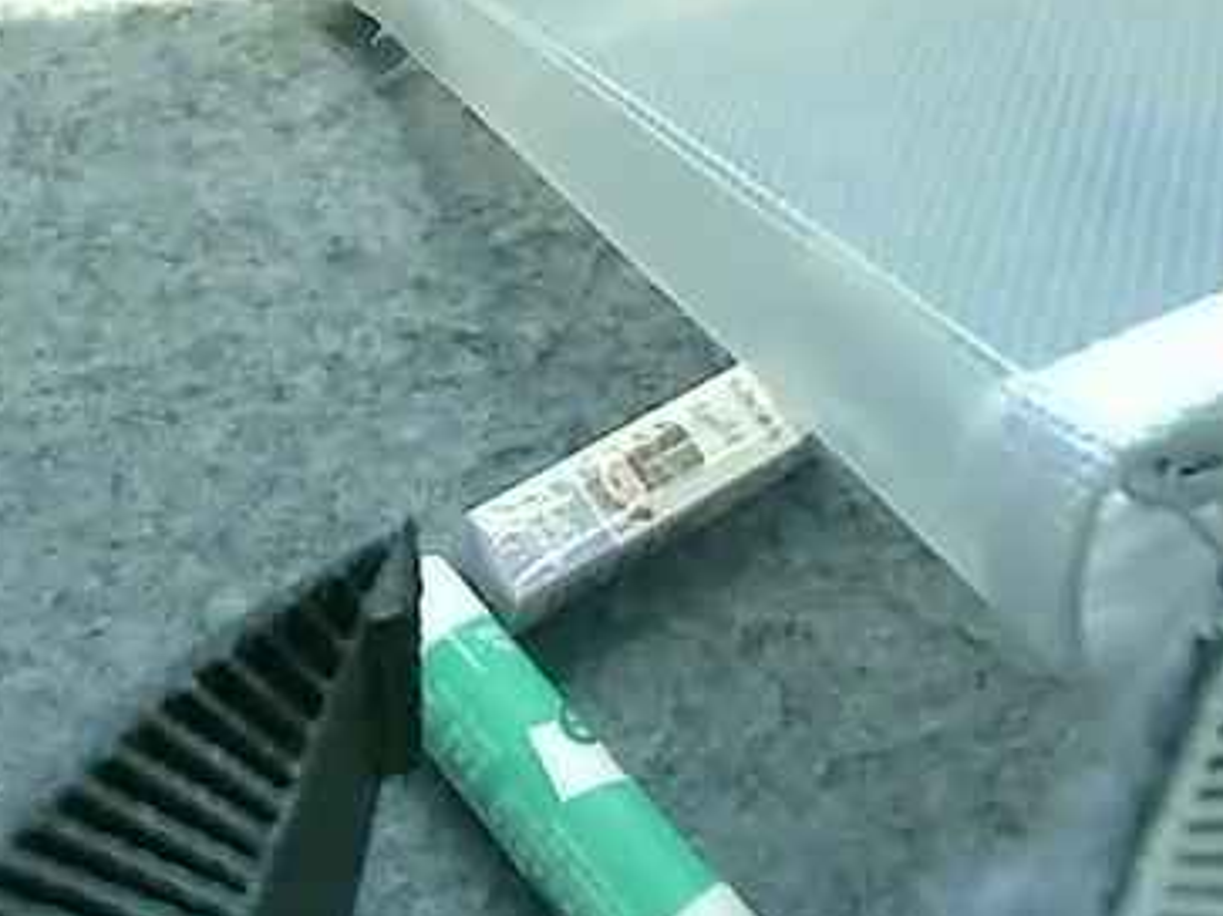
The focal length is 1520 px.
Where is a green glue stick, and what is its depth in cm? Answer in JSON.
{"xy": [598, 830], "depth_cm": 19.5}
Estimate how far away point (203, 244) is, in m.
0.269
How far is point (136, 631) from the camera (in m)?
0.228
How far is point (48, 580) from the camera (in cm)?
23.4
